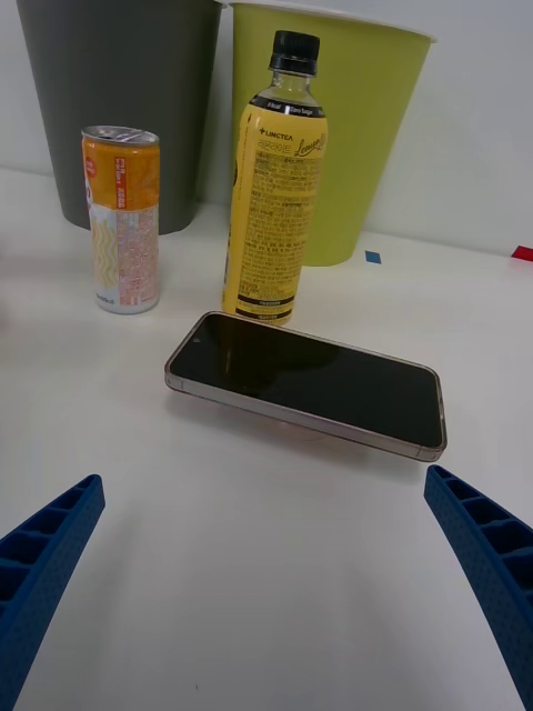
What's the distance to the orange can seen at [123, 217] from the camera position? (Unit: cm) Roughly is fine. The depth is 31 centimeters.
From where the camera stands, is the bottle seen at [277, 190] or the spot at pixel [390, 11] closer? The bottle seen at [277, 190] is nearer the lens.
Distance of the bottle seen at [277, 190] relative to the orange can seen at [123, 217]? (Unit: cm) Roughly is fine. Estimated: 11 centimeters.
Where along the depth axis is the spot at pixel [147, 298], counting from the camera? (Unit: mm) Approximately 360 millimeters.
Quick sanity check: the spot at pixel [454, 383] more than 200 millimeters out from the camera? yep
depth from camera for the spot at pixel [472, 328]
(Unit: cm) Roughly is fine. 44 centimeters, roughly.
